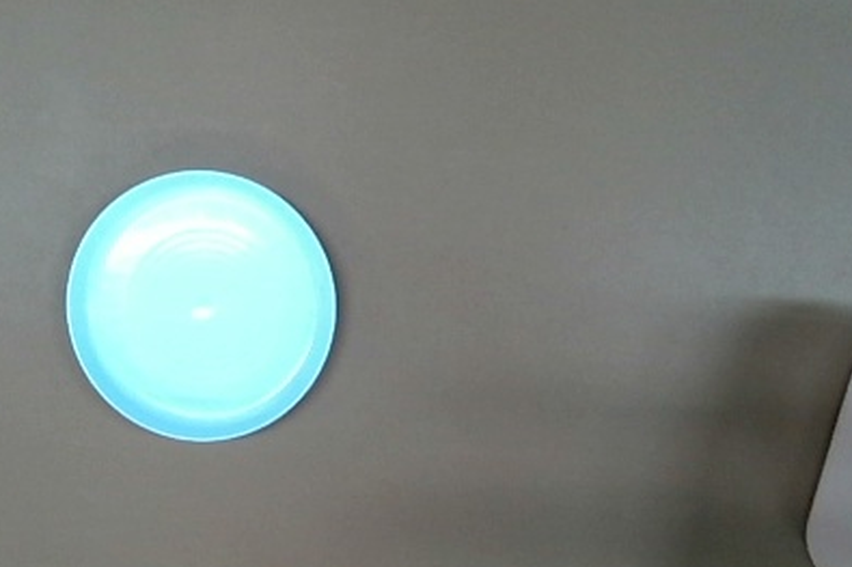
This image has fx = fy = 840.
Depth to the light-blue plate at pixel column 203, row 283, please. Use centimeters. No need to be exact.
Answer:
Approx. 59 centimeters
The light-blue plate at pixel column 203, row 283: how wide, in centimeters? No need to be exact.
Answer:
Approx. 19 centimeters
